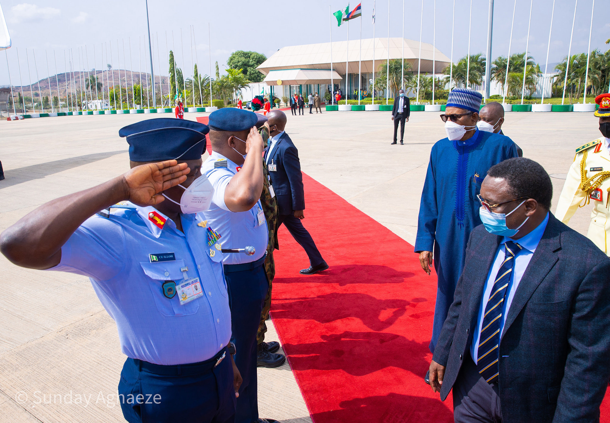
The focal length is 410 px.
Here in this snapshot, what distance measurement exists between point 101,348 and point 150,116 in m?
36.0

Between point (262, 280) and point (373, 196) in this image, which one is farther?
point (373, 196)

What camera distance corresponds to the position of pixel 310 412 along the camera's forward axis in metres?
2.85

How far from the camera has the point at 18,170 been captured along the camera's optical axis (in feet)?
38.3

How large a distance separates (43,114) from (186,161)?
57.7 m

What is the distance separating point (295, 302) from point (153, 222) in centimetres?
308

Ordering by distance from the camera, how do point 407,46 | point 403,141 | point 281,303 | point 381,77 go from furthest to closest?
point 407,46, point 381,77, point 403,141, point 281,303

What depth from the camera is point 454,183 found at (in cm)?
304

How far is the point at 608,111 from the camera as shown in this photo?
3.16m

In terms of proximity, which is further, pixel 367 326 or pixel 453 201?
pixel 367 326

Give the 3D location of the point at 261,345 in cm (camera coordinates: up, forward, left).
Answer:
(-112, 344, 36)

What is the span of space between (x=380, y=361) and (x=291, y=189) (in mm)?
2102

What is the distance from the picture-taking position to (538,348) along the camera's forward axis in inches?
65.4

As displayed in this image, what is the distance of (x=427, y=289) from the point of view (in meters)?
4.56

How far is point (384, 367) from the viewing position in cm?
332

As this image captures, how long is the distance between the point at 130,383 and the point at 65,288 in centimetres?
369

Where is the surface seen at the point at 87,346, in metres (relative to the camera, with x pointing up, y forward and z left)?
(-1.16, 3.55, 1.87)

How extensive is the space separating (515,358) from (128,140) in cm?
178

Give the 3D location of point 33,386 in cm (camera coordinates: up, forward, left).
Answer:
(-128, 302, 199)

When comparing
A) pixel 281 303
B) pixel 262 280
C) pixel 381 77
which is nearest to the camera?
pixel 262 280

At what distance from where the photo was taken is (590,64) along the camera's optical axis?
34281 mm

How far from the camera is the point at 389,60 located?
147ft
